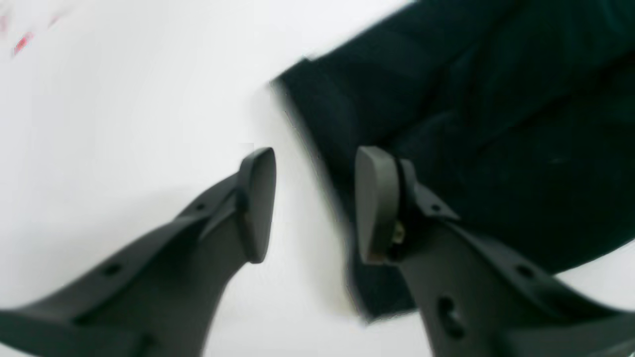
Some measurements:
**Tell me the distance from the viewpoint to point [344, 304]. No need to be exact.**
7 in

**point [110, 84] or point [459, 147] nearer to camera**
point [459, 147]

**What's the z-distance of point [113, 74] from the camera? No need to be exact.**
7 in

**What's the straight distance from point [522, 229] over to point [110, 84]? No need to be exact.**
11 in

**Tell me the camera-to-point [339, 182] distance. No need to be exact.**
7 in

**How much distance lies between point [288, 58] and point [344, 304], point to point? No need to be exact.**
7 in

